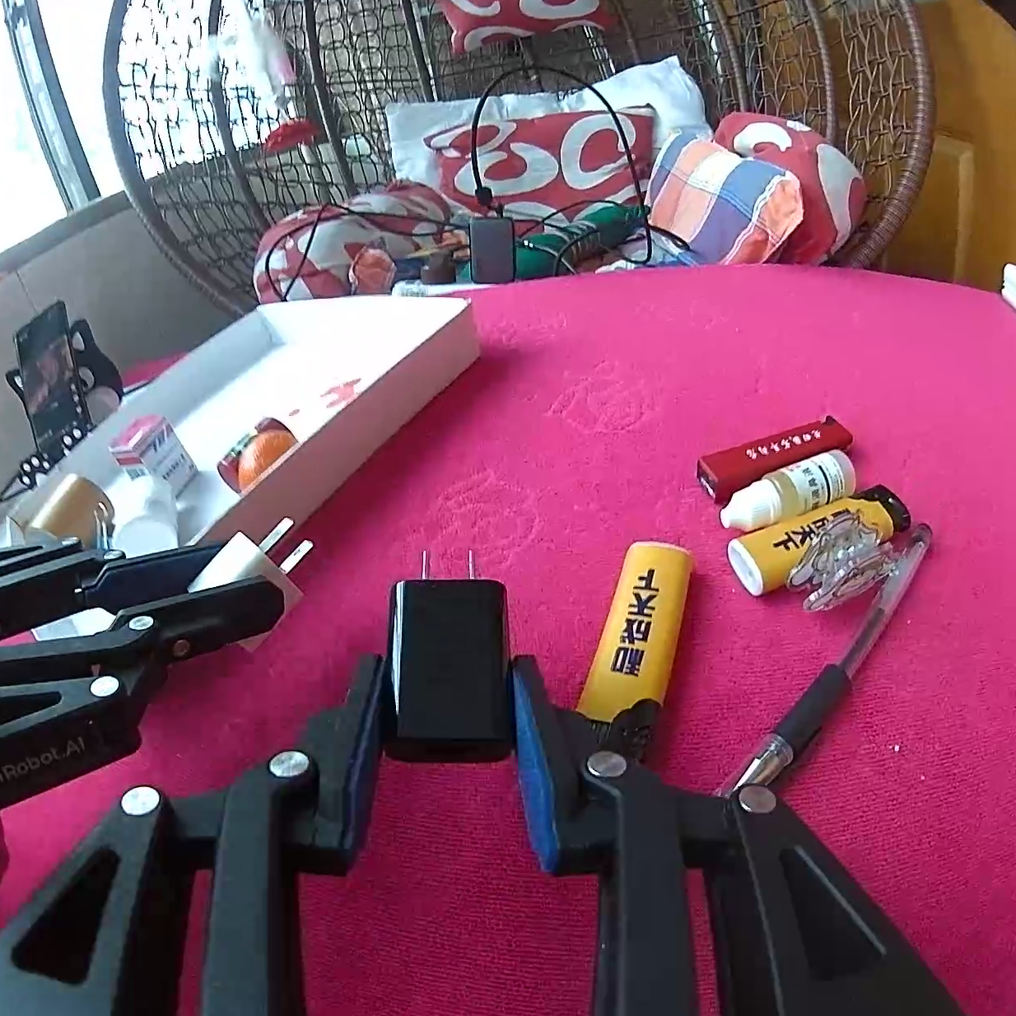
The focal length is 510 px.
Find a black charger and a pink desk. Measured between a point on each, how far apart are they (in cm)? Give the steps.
Black charger: at (450, 665), depth ≈ 11.3 cm
Pink desk: at (617, 375), depth ≈ 26.0 cm
Gap across the image ≈ 15.1 cm
Depth gap = 26.0 − 11.3 = 14.7 cm
Distance = √(gap across the image² + depth gap²) = √(15.1² + 14.7²) = 21.1 cm
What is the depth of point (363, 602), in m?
0.198
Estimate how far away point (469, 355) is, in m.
0.306
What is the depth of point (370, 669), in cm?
11.0
